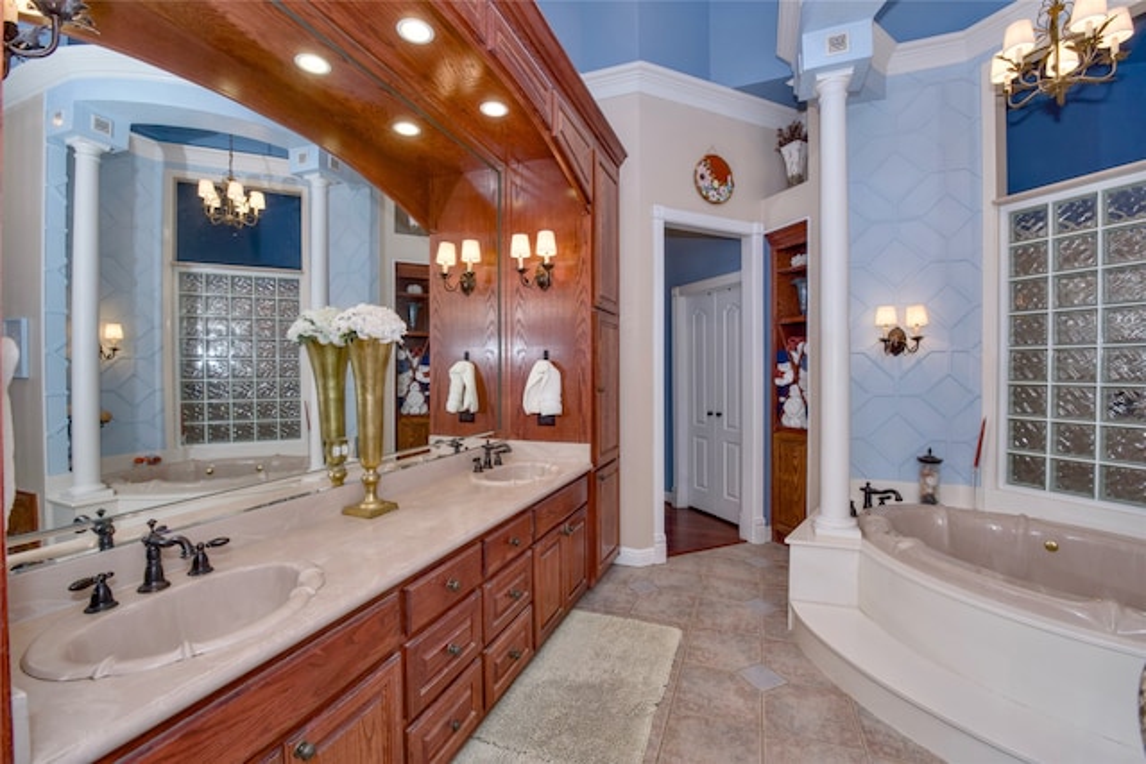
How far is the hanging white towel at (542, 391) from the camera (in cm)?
317.0
